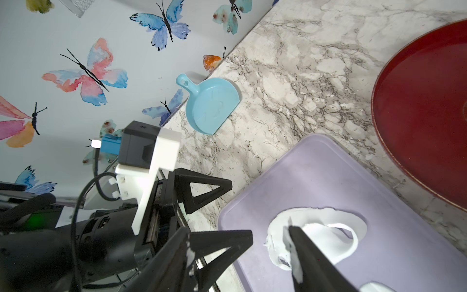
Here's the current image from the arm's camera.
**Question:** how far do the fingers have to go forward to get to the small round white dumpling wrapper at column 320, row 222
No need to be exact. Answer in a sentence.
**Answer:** Measured along the approach axis, the fingertips are short of the small round white dumpling wrapper at column 320, row 222 by 0.13 meters.

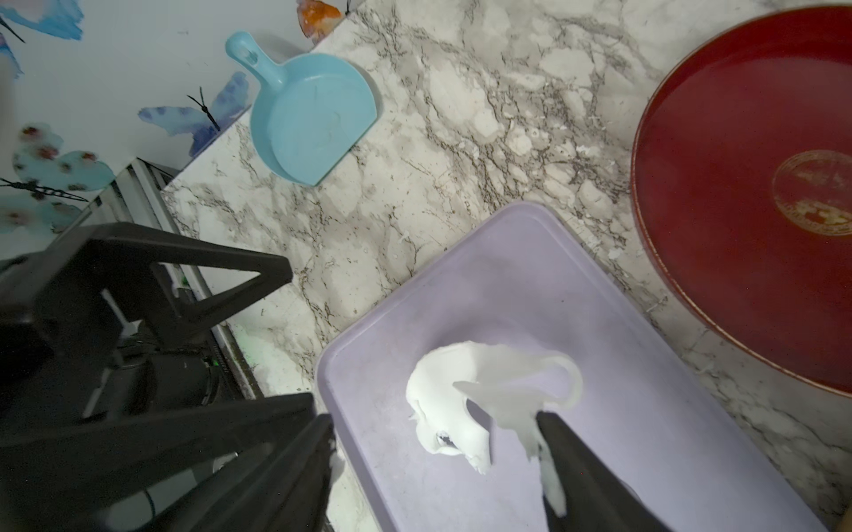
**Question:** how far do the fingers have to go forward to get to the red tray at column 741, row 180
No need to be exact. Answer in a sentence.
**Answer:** Measured along the approach axis, the fingertips are short of the red tray at column 741, row 180 by 0.20 meters.

